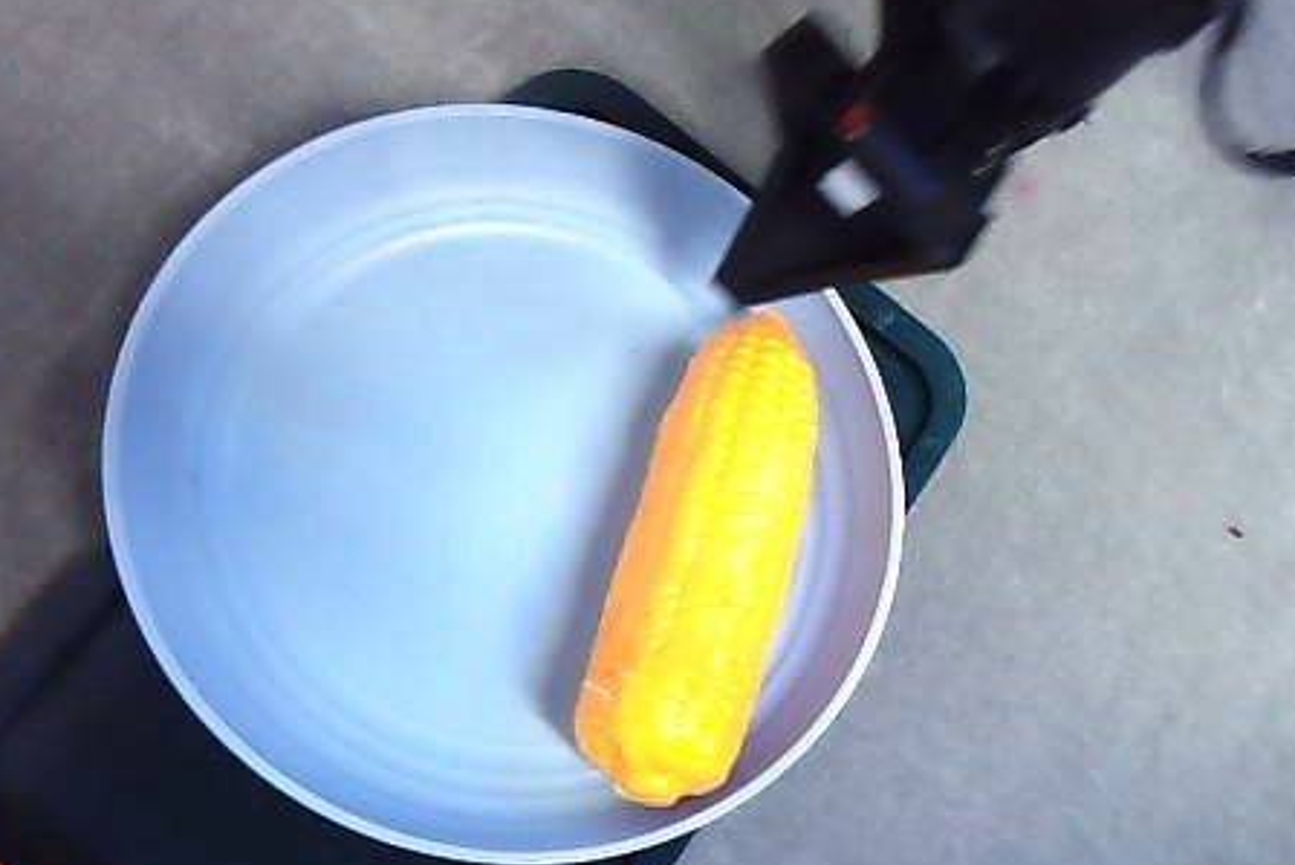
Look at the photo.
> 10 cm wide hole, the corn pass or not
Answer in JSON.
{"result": true}
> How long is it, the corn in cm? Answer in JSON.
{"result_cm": 13.9}
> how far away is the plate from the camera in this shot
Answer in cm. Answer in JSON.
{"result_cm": 35.0}
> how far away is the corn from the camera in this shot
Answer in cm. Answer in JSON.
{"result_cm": 33.5}
